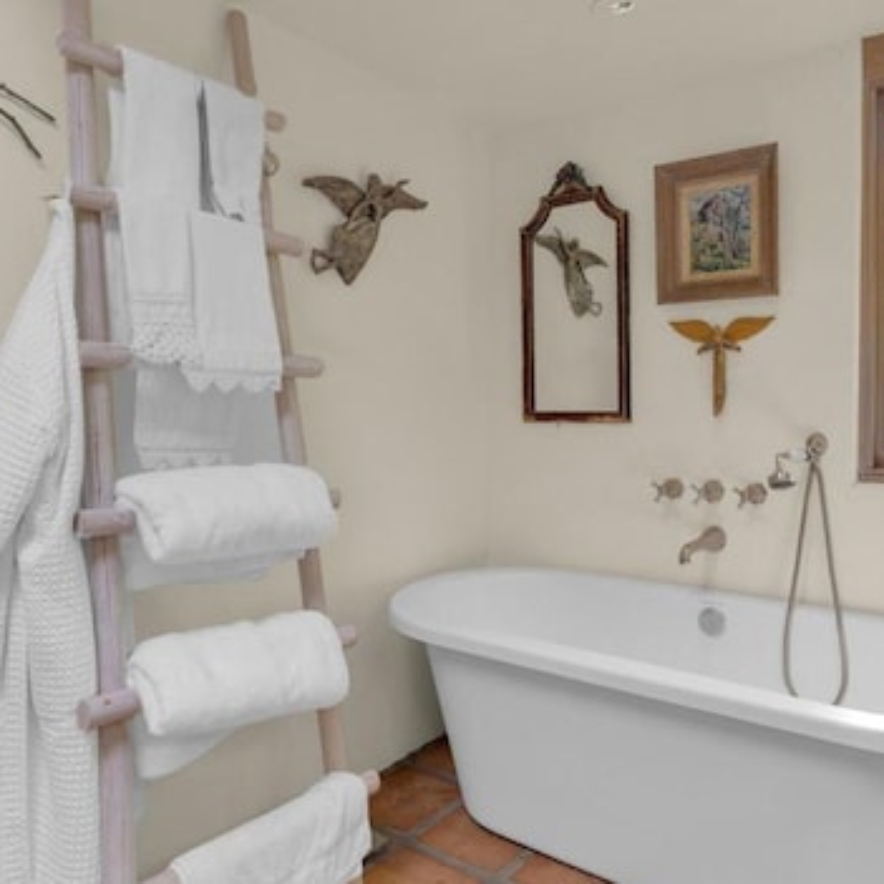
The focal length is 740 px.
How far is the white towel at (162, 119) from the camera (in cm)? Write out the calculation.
Endpoints: (143, 52), (143, 198)
True size ≈ 31.1 cm
Apparent size = 198 - 52 = 146 px
Depth = focal length · true size / apparent size = 740 · 31.1 / 146 = 157.6 cm
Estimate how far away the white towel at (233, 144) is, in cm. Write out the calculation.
Endpoints: (233, 87), (233, 218)
True size ≈ 30.1 cm
Apparent size = 218 - 87 = 131 px
Depth = focal length · true size / apparent size = 740 · 30.1 / 131 = 170.0 cm
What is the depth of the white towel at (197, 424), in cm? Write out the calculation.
Endpoints: (132, 417), (278, 417)
True size ≈ 32.1 cm
Apparent size = 278 - 132 = 146 px
Depth = focal length · true size / apparent size = 740 · 32.1 / 146 = 162.7 cm
